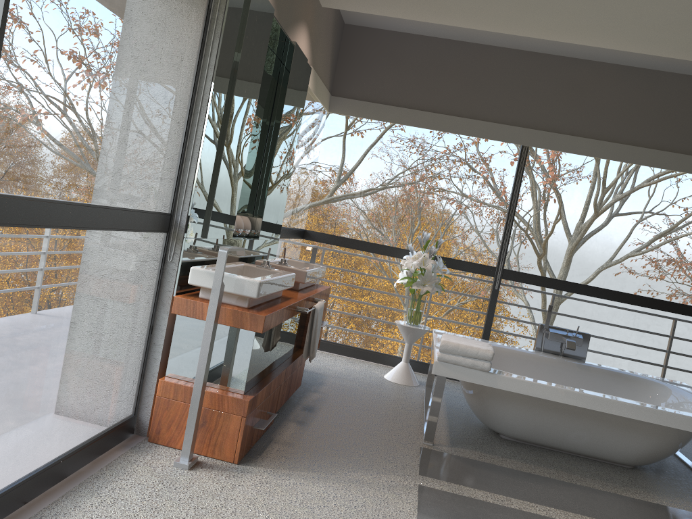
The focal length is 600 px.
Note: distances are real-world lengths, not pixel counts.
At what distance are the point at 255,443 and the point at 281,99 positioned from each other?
86.1 inches

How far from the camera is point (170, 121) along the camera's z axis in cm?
552

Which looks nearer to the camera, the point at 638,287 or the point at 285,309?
the point at 285,309

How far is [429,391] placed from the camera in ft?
15.7

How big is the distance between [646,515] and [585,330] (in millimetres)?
3736

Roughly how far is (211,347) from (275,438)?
806mm

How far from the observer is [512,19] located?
410 cm

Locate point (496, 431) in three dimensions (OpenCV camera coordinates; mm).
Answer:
(998, 1181, 3976)

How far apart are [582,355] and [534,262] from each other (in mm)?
2252

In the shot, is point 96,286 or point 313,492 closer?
point 313,492

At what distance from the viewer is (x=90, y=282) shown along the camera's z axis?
16.7 ft

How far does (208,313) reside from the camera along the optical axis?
263 cm

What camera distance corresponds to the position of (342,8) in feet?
14.8

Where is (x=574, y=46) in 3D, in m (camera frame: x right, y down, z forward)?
(1.88, -1.71, 4.95)

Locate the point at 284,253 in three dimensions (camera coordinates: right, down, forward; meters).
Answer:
(-0.40, 0.00, 3.89)

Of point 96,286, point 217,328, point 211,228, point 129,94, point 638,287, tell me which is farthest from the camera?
point 638,287

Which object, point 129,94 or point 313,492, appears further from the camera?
point 129,94

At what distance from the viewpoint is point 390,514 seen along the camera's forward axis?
2583 mm

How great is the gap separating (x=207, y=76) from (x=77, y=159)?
974 cm

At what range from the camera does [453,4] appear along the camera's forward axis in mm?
4029

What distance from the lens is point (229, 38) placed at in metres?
2.89

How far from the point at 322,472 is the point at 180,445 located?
687mm

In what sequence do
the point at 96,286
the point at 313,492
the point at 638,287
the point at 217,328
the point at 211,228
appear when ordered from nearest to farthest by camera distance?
the point at 313,492
the point at 217,328
the point at 211,228
the point at 96,286
the point at 638,287
